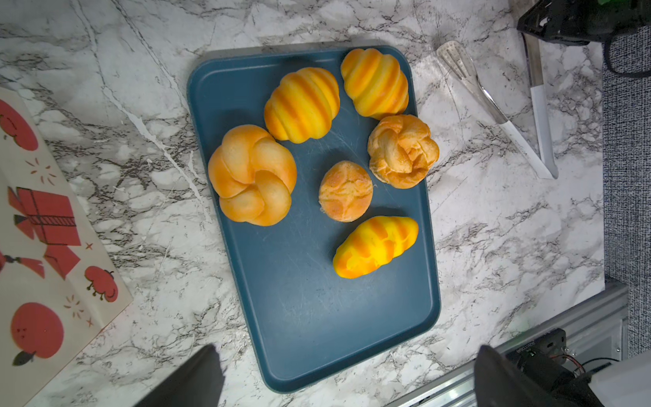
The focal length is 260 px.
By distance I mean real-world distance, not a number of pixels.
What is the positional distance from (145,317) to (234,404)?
0.15 m

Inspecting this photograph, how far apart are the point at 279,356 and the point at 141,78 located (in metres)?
0.33

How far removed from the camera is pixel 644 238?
476 millimetres

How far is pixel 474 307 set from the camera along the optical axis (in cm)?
42.5

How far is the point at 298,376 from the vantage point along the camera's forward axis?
0.34m

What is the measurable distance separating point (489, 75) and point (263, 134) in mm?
354

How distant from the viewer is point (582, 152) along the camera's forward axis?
46.2cm

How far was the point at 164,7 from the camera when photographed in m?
0.27

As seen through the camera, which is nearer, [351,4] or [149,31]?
[149,31]

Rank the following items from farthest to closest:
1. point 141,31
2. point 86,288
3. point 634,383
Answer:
point 634,383 → point 141,31 → point 86,288

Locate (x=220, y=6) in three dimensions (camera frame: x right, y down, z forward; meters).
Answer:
(-0.108, -0.191, 0.283)

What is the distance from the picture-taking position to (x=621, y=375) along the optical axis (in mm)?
307

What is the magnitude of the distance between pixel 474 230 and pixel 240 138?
14.64 inches

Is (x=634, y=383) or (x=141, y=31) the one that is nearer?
(x=141, y=31)

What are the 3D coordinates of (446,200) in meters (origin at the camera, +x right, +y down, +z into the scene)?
(0.186, -0.004, 0.387)

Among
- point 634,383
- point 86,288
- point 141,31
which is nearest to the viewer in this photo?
point 86,288

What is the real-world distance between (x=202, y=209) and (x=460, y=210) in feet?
1.19

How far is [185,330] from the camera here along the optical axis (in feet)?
1.00

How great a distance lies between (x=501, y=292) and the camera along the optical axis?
0.44m

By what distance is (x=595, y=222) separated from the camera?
0.49m

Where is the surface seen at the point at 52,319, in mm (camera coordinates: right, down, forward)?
(-201, 80, 204)

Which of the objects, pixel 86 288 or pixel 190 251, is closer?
pixel 86 288

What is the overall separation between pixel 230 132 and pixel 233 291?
171 mm
